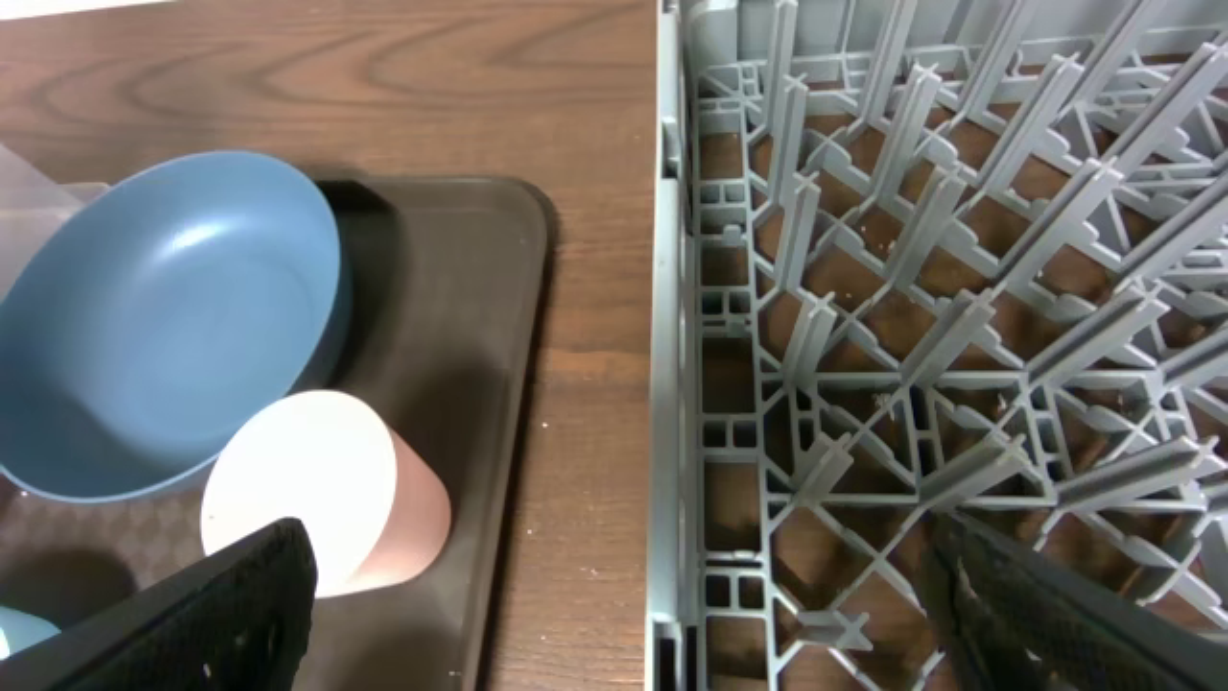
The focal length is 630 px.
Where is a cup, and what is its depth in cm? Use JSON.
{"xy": [317, 467], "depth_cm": 22.8}
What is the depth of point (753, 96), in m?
0.362
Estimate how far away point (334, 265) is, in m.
0.316
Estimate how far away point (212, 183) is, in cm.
37.0
